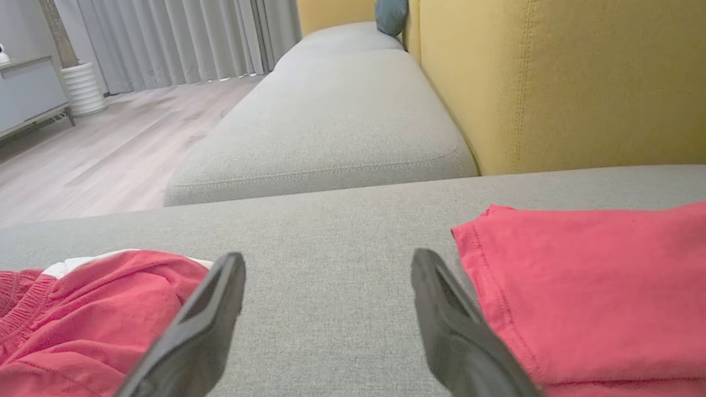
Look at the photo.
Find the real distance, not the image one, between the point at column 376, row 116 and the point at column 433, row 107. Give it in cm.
14.1

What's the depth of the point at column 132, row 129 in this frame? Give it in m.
2.570

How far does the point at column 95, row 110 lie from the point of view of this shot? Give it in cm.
319.7

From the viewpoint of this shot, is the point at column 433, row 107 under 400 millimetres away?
no

